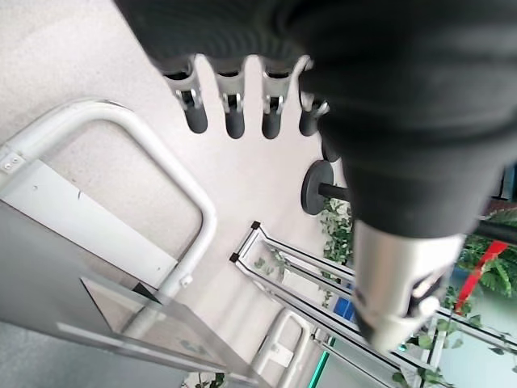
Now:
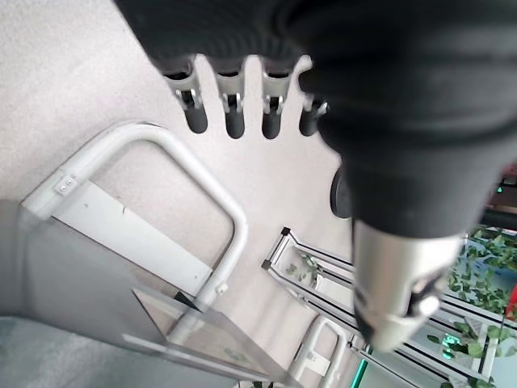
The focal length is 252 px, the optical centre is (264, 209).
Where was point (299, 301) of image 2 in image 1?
[266, 295]
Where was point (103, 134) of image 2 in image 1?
[58, 110]
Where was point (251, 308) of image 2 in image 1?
[217, 301]
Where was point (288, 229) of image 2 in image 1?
[258, 224]
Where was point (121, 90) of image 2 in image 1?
[81, 63]
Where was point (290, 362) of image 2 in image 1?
[254, 355]
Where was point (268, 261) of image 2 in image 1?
[236, 254]
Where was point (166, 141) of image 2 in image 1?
[130, 123]
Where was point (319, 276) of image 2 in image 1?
[286, 270]
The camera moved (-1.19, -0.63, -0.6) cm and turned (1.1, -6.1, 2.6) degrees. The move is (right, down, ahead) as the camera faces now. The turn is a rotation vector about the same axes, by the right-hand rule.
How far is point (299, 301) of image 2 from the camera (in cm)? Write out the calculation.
Same point in image 1: (266, 295)
Lens distortion: small
Corrected for the turn = (266, 295) rotated by (-1.1, 6.1, -2.6) degrees = (297, 300)
Parallax in x = 297 − 299 = -2 px, too small to triangulate
Estimated depth ≈ 126.8 cm
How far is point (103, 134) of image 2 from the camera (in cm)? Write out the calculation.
Same point in image 1: (58, 110)
Lens distortion: small
Corrected for the turn = (58, 110) rotated by (-1.1, 6.1, -2.6) degrees = (97, 131)
Parallax in x = 97 − 103 = -6 px, too small to triangulate
Estimated depth ≈ 53.7 cm
